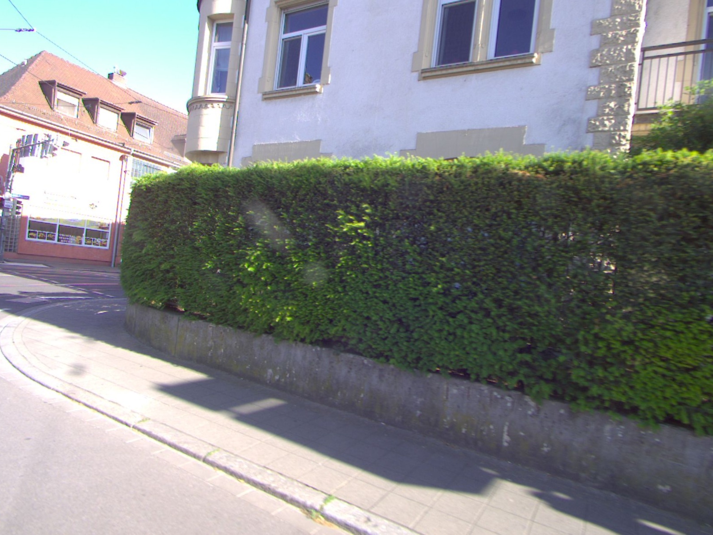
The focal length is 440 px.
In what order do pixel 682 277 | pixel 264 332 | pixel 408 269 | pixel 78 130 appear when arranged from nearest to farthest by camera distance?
pixel 682 277 → pixel 408 269 → pixel 264 332 → pixel 78 130

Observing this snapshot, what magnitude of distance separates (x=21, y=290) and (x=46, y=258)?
15760 mm

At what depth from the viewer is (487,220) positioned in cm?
387

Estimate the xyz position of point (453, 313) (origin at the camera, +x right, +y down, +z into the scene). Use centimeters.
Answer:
(88, 40, 395)

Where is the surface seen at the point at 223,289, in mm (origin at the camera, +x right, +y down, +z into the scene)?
(-1647, 267, 5470)

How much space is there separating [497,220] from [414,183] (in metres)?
0.93

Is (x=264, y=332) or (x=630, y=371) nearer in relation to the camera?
(x=630, y=371)

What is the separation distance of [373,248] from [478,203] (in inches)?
42.5

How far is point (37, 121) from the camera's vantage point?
2445 centimetres

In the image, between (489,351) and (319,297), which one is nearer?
(489,351)

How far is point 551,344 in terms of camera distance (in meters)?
3.51

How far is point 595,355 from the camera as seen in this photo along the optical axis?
11.0ft

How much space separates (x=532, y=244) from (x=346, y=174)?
7.12ft

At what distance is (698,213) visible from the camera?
10.4 feet

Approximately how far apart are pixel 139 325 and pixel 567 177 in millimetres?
6190

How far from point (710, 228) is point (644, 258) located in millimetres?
460

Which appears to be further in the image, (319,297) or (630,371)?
(319,297)

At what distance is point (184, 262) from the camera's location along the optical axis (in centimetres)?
591

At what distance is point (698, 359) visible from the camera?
304 cm

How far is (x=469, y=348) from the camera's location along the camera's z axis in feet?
12.8

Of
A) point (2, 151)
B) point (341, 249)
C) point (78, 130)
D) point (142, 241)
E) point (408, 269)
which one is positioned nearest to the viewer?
point (408, 269)

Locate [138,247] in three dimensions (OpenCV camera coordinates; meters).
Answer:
(-3.34, -0.29, 6.84)

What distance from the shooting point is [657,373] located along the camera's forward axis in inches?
124
